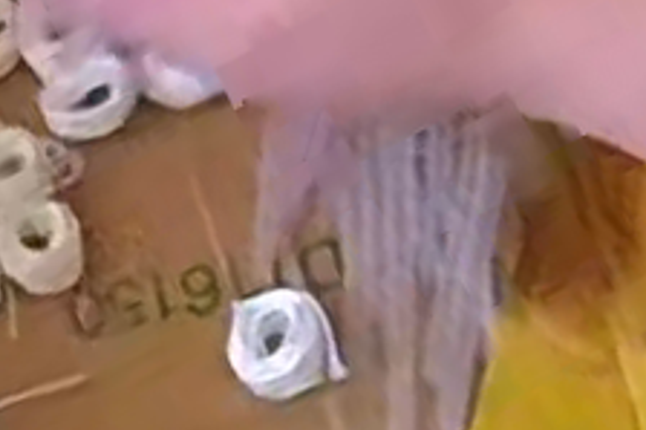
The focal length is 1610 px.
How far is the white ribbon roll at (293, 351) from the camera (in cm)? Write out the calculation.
Edge pixels: (259, 291), (299, 398)
Real size ≈ 2.5 cm
Apparent size = √((299 - 259)² + (398 - 291)²) = 114 px
Distance = focal length · real size / apparent size = 1610 · 2.5 / 114 = 35.3 cm
